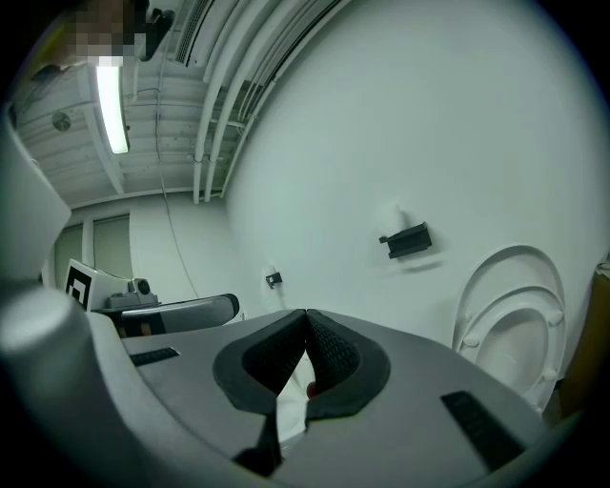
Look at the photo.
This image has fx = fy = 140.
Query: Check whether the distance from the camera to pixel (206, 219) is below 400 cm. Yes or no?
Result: yes
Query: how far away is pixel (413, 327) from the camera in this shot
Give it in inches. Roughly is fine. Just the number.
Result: 21
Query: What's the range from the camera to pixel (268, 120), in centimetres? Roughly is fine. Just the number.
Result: 104
